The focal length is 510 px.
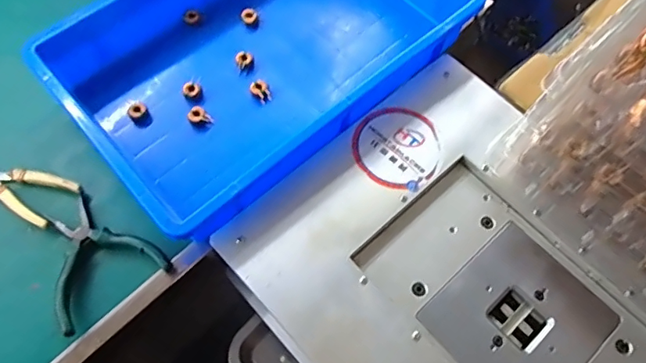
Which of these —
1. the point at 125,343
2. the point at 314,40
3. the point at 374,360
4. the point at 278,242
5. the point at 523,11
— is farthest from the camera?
the point at 523,11

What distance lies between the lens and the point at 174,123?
0.585 meters

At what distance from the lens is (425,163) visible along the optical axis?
21.24 inches

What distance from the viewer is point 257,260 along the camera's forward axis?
1.596 ft

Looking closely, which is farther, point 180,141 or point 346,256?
point 180,141

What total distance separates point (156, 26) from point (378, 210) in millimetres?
360

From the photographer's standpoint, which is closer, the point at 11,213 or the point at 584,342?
the point at 584,342

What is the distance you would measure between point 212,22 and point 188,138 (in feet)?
0.567

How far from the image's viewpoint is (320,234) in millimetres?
500

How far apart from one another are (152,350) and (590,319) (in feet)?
1.557

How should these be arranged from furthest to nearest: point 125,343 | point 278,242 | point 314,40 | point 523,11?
1. point 523,11
2. point 314,40
3. point 125,343
4. point 278,242

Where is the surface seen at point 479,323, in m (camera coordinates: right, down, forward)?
(0.147, 0.134, 0.483)

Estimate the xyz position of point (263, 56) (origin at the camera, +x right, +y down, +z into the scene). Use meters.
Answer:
(-0.075, -0.156, 0.638)

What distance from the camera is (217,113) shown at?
0.601 m

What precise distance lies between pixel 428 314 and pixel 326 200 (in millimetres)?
148

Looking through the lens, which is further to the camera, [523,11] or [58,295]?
[523,11]

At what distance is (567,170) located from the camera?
0.490 metres

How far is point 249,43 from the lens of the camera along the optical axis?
2.119 feet

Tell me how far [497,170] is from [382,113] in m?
0.137

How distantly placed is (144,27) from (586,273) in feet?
1.845

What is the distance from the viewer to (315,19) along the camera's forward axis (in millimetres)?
671

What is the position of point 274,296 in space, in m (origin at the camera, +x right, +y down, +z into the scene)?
(-0.044, 0.106, 0.473)

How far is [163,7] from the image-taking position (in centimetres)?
61.9
